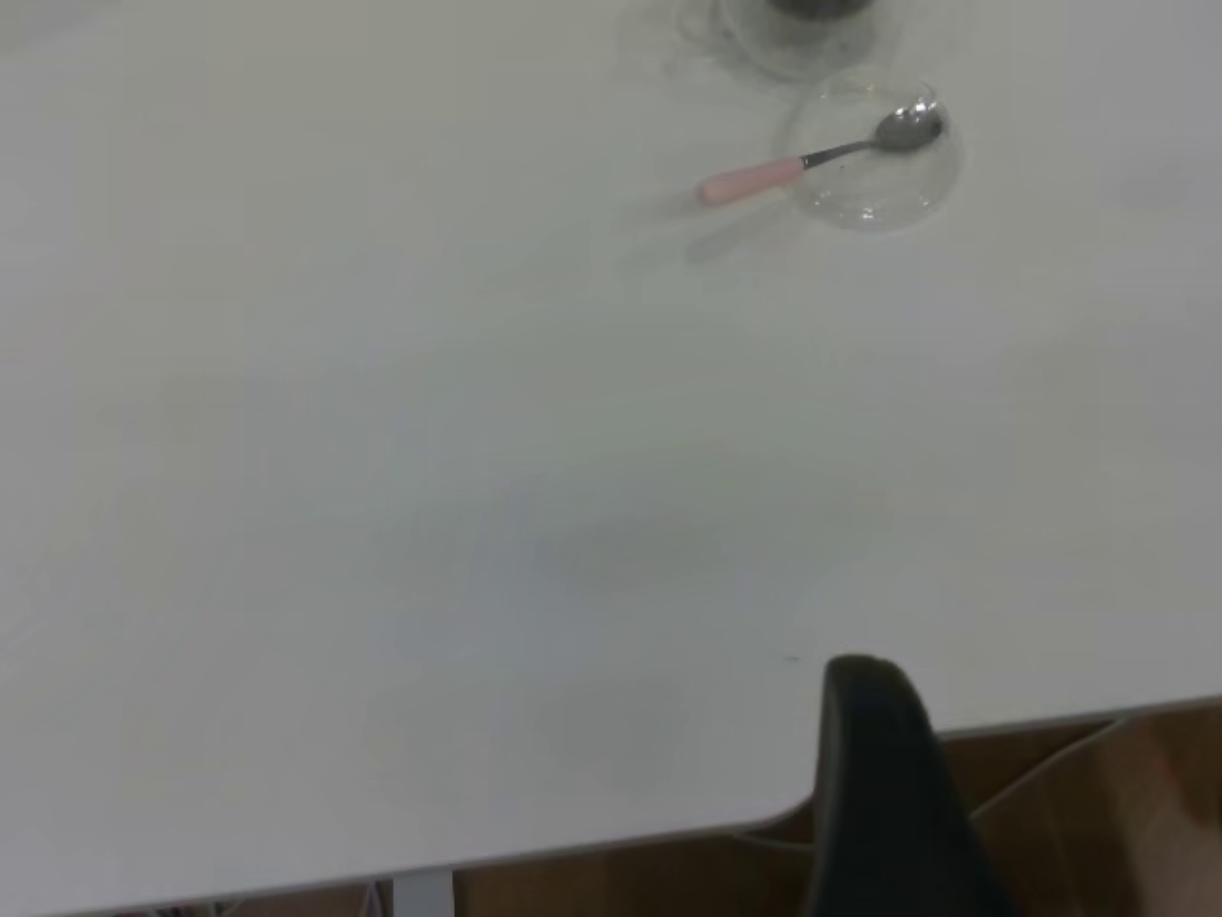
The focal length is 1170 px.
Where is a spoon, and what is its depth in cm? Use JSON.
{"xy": [909, 128], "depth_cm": 58.3}
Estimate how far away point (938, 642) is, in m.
0.48
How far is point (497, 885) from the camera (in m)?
1.20
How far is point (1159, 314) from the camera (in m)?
0.54
